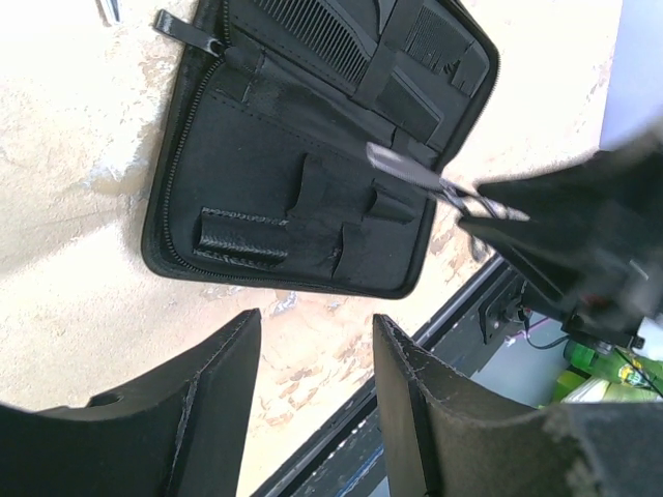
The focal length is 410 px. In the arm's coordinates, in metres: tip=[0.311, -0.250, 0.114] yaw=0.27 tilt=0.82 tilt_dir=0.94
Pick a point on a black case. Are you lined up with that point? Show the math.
Black case: pixel (267, 197)
Spot straight below the gripper: (214, 252)
Gap right in the picture ≈ 0.037 m
Gap up in the picture ≈ 0.023 m
Picture right, in the arm's axes = (cos(yaw), sin(yaw)) = (cos(0.27), sin(0.27)) = (0.964, 0.267)
Picture up, in the arm's axes = (-sin(yaw), cos(yaw)) = (-0.267, 0.964)
Move = gap right × picture right + gap up × picture up = 0.037 × (0.964, 0.267) + 0.023 × (-0.267, 0.964) = (0.030, 0.032) m
Goal = tip + move = (0.311, -0.250) + (0.030, 0.032) = (0.341, -0.218) m
Distance to move = √(0.030² + 0.032²) = 0.044 m
Lined up (within 0.02 m)? 0.044 ≥ 0.02, so no
